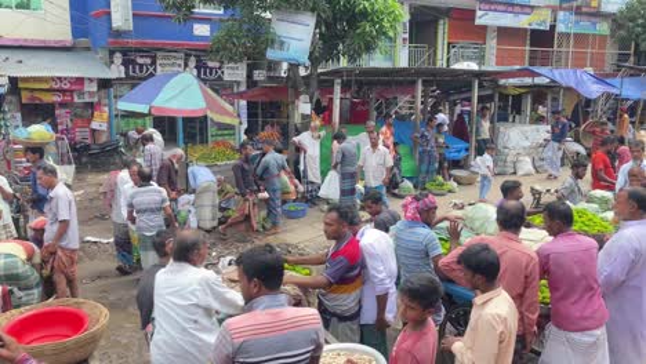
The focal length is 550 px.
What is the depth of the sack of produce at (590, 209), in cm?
681.6
